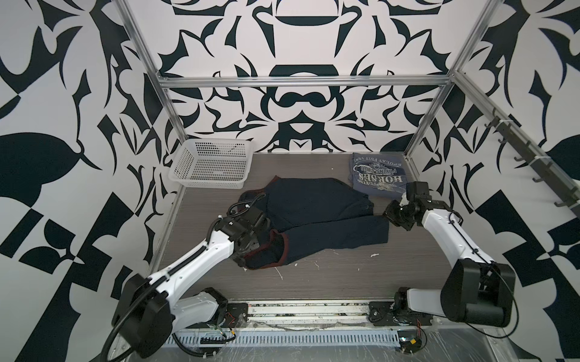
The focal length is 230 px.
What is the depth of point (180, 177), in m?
1.074
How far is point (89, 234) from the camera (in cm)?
64.0
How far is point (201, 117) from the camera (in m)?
1.102
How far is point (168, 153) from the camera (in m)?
1.059
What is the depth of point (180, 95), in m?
1.012
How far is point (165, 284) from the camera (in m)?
0.430
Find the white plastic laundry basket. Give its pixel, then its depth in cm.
(205, 162), 118.8 cm
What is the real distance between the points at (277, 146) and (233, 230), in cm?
74.1
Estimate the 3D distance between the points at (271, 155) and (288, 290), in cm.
70.4
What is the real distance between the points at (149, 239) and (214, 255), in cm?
57.5
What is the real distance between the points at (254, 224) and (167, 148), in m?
0.680
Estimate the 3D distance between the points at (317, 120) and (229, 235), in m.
0.763
